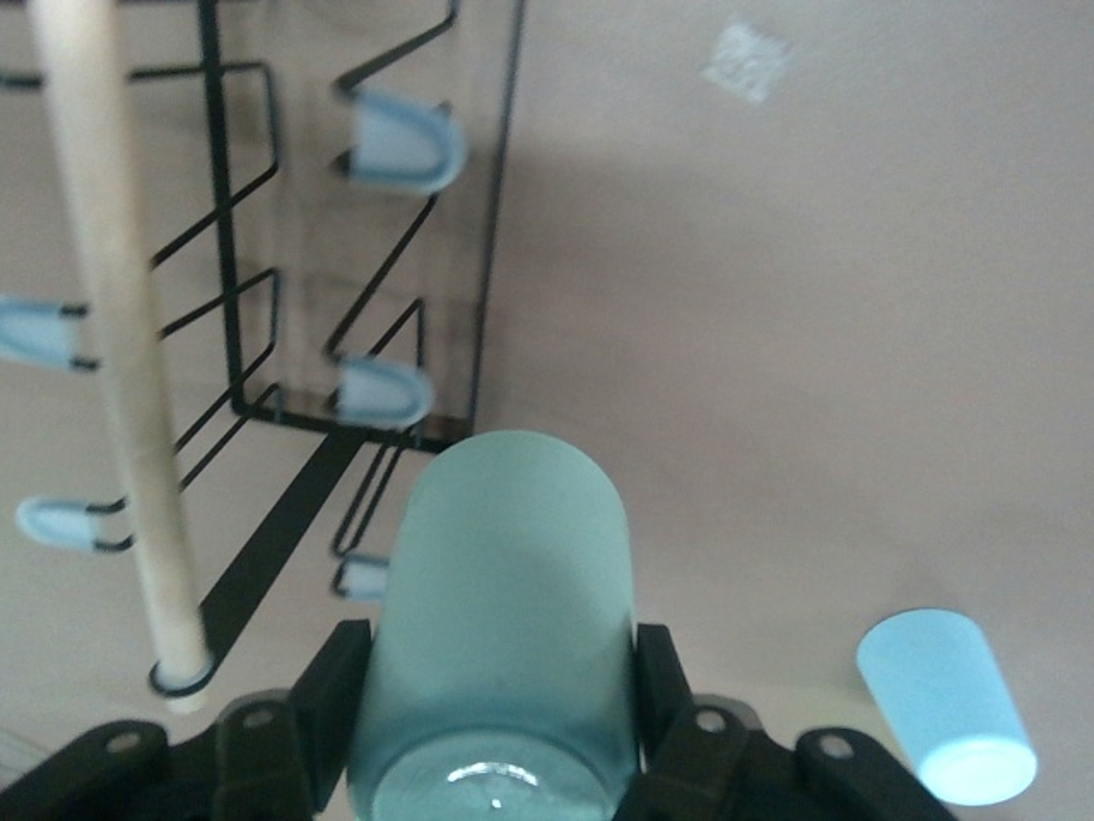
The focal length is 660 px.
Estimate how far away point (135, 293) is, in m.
0.153
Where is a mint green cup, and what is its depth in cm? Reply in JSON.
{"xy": [493, 626], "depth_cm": 13.7}
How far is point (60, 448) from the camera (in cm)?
39.4
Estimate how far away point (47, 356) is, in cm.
18.9
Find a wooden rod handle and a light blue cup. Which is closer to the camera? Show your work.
Wooden rod handle: pixel (120, 341), depth ≈ 15.6 cm
Light blue cup: pixel (944, 707), depth ≈ 34.8 cm
Compare the depths: 15.6 < 34.8
Closer: wooden rod handle
